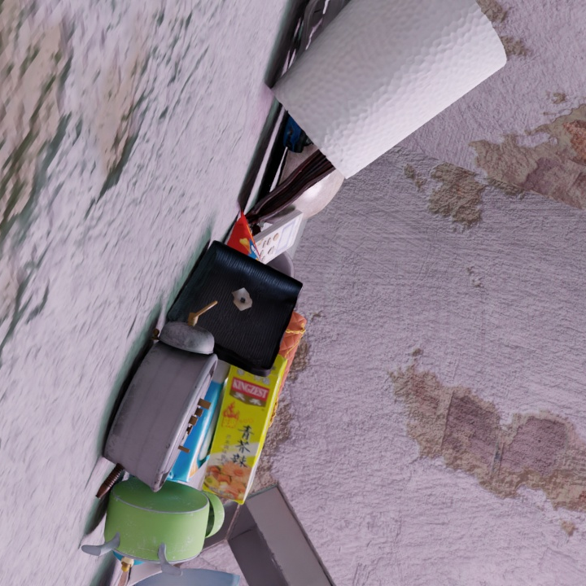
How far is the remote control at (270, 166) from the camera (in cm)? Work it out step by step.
Edges: (289, 116), (251, 227)
Physical size across the view ≈ 14.0 cm
Apparent size = sqrt((289 - 251)^2 + (227 - 116)^2) = 117 px
Focal length ≈ 750 px
Distance from the camera = focal length * physical size / apparent size = 750 * 14.0 / 117 = 89.7 cm
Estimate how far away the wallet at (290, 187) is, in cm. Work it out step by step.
Edges: (247, 219), (327, 159)
Physical size across the view ≈ 10.3 cm
Apparent size = sqrt((327 - 247)^2 + (219 - 159)^2) = 100 px
Distance from the camera = focal length * physical size / apparent size = 750 * 10.3 / 100 = 77.3 cm
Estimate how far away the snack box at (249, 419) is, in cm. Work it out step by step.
Edges: (279, 354), (237, 503)
Physical size across the view ≈ 13.0 cm
Apparent size = sqrt((279 - 237)^2 + (503 - 354)^2) = 155 px
Distance from the camera = focal length * physical size / apparent size = 750 * 13.0 / 155 = 62.9 cm
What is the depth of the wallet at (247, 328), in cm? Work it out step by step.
Edges: (183, 282), (284, 332)
Physical size across the view ≈ 9.0 cm
Apparent size = sqrt((284 - 183)^2 + (332 - 282)^2) = 113 px
Distance from the camera = focal length * physical size / apparent size = 750 * 9.0 / 113 = 59.7 cm
